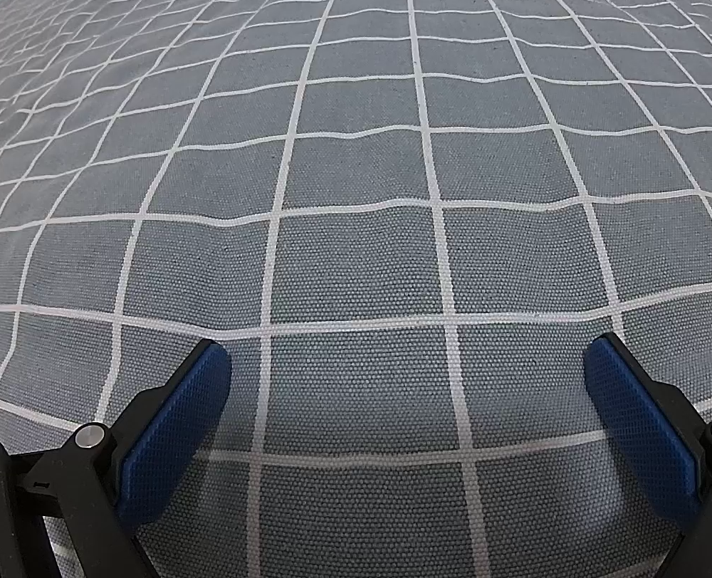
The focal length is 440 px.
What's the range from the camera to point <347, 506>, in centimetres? About 9.2 centimetres.
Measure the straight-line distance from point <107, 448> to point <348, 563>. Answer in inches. The distance is about 2.2 inches.
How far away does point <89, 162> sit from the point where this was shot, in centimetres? I'd estimate 16.5 centimetres.
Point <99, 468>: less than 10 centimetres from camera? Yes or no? Yes.
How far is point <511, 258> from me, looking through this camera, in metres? Approximately 0.117 metres.
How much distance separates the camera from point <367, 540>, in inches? Point <367, 540> sits about 3.4 inches away.
